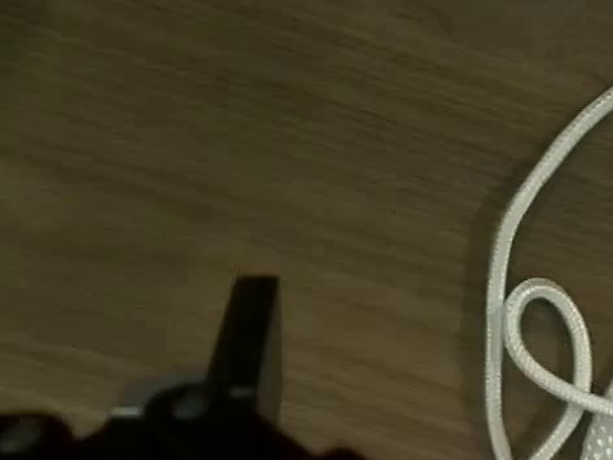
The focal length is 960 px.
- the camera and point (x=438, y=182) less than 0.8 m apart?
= Yes.
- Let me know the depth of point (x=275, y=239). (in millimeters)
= 345
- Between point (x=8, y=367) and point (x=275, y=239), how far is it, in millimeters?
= 112
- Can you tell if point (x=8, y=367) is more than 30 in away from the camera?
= No.
